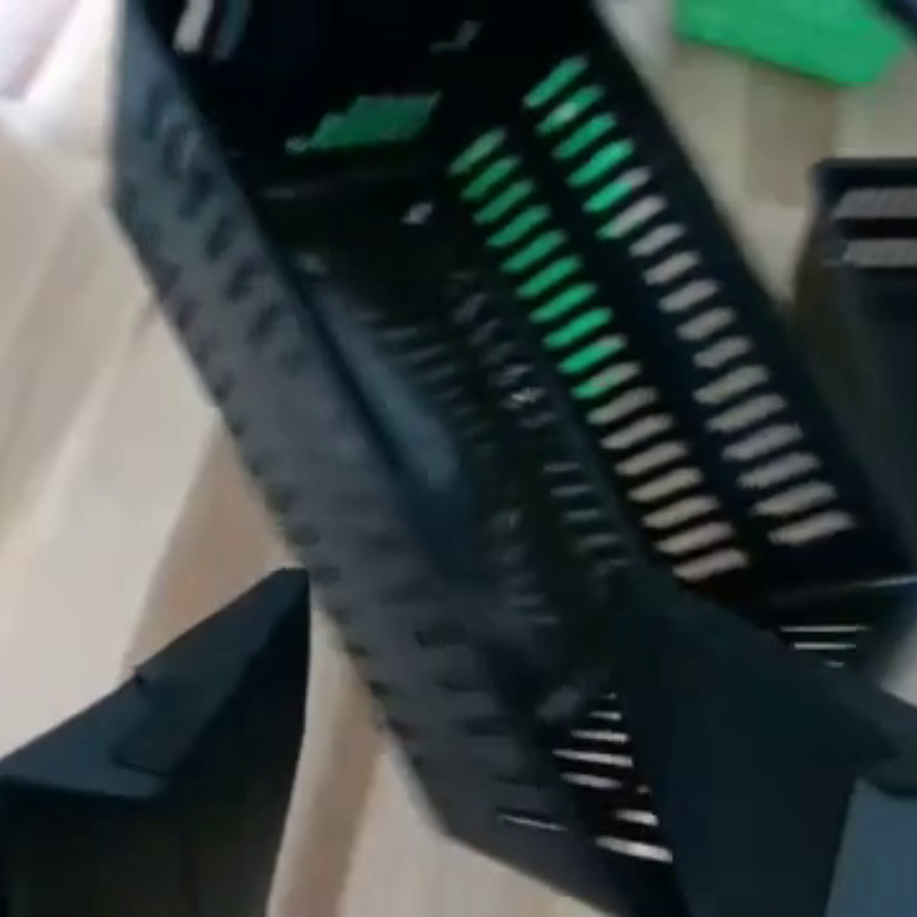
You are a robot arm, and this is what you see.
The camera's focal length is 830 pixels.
> In this wrist-cam shot, is the green basket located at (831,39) on the left or the right side of the fingers?
right
> How much should the hand move up or down, in its own frame, to line up with the green basket (cm)? No need to be exact.
up by 11
> 53 cm forward along the gripper axis — would that still leave it short of the green basket?
No.
